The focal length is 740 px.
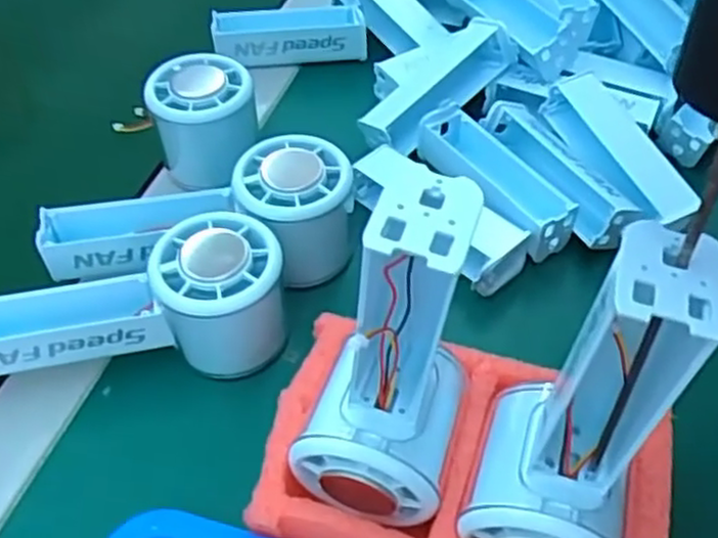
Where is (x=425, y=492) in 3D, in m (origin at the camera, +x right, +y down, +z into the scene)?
(0.023, 0.077, 0.256)

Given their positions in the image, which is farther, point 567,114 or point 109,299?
point 567,114

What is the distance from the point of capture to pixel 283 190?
1.136 ft

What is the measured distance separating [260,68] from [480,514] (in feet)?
1.17

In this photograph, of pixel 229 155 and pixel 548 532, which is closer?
pixel 548 532

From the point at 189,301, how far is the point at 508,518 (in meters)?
0.15

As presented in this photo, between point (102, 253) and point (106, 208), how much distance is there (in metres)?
0.02

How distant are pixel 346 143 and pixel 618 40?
0.609 ft

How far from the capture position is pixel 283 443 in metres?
0.28

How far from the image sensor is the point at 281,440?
28.2 centimetres

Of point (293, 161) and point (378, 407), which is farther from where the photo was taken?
point (293, 161)

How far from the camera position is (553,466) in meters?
0.24

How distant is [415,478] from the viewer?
0.25 meters

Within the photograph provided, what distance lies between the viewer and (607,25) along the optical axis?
0.47 meters

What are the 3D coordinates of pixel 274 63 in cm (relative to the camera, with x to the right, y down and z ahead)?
(-5.7, -13.9, 50.5)

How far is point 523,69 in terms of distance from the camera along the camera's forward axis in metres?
0.45

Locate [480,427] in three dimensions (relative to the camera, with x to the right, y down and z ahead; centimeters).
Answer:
(4.6, 6.0, 28.5)

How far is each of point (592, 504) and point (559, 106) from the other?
257 millimetres

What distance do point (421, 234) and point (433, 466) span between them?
10.8 centimetres

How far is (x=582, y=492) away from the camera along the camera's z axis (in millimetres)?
239

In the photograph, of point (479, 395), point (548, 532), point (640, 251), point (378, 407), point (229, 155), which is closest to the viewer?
point (640, 251)

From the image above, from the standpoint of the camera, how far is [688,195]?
382mm

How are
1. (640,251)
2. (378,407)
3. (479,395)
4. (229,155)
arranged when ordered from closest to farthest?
(640,251) < (378,407) < (479,395) < (229,155)
